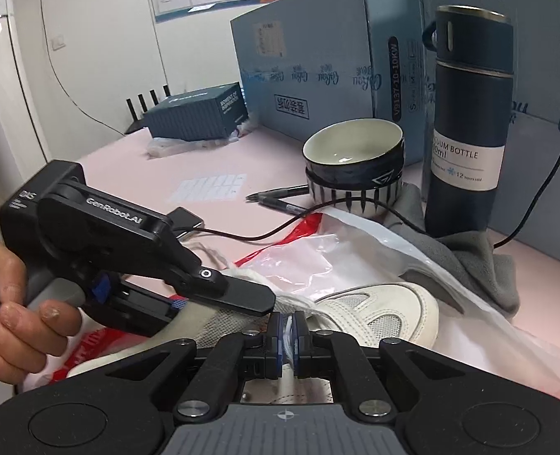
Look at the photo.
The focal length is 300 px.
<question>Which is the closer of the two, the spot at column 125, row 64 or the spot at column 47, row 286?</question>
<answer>the spot at column 47, row 286</answer>
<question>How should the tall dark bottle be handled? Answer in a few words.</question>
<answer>Grip its sides and keep it upright.</answer>
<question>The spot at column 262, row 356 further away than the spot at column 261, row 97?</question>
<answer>no</answer>
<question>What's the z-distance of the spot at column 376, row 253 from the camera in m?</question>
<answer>about 0.256 m</answer>
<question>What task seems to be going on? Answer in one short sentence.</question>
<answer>A hand-held gripper seems to be handling a light-coloured shoe on a table.</answer>
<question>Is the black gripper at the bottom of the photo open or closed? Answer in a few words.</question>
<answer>Nearly closed, fingertips close together.</answer>
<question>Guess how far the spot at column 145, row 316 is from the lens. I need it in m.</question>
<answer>about 0.189 m</answer>
